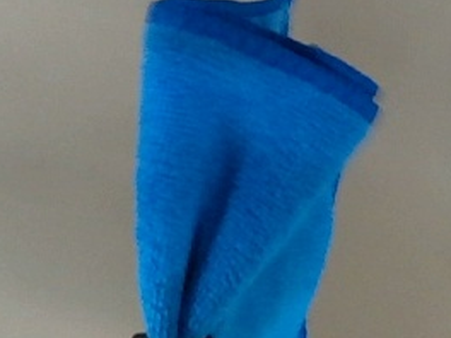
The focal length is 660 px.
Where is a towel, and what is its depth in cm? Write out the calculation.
Pixel: (255, 118)
Endpoints: (137, 189), (333, 203)
Size in pixels = sqrt((333 - 137)**2 + (203 - 189)**2) = 196 px
Real size ~ 4.4 cm
Depth = focal length * real size / size in pixels = 660 * 4.4 / 196 = 14.8 cm
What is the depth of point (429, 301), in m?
0.383
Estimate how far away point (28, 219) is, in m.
0.490
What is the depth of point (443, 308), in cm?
38.1
